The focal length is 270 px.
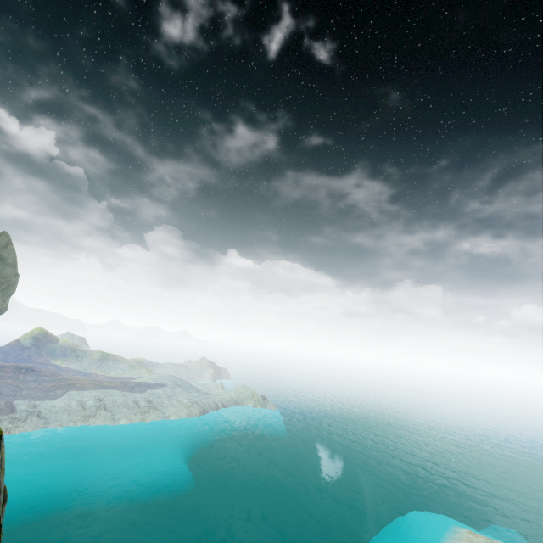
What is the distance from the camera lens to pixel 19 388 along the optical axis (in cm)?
3919

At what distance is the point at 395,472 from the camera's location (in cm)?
5916

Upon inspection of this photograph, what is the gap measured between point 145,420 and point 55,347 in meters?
36.9

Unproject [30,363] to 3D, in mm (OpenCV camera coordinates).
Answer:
(-44878, 17176, 50656)

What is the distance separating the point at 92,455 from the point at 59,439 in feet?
17.7

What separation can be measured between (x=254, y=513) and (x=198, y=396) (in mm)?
21924

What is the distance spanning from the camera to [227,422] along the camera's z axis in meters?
54.0

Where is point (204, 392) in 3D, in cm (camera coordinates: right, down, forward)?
(-1493, 2709, 6084)

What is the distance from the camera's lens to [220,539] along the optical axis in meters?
31.5

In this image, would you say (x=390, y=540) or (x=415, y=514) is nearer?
(x=390, y=540)

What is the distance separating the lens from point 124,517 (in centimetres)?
2800

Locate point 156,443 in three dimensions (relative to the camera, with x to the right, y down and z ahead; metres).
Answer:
(-15.85, 23.69, 37.44)

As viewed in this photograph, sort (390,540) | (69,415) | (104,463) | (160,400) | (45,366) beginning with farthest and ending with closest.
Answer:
(45,366)
(160,400)
(69,415)
(104,463)
(390,540)

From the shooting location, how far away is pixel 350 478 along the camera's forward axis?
53.1 metres

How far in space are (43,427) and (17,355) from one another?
30.5m

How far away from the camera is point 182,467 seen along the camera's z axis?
3372cm

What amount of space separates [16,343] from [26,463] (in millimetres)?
41015

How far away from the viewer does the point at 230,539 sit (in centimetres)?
3250

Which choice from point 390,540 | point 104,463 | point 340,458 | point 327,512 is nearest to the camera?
point 390,540

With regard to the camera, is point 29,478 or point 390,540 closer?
point 390,540

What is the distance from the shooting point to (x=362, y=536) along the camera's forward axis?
1437 inches

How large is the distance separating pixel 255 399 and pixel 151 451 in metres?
28.7

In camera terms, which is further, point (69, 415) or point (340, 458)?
point (340, 458)
